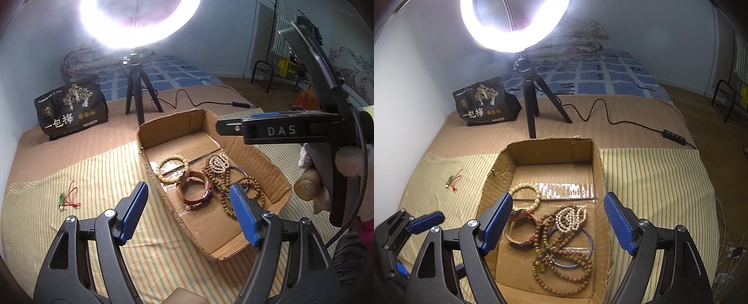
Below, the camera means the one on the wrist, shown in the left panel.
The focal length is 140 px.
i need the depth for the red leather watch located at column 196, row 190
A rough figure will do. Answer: 238 millimeters.
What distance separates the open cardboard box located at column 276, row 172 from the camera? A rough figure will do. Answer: 206 millimeters.
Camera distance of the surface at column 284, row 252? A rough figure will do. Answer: 151 millimeters.
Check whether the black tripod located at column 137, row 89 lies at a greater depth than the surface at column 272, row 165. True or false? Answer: True.
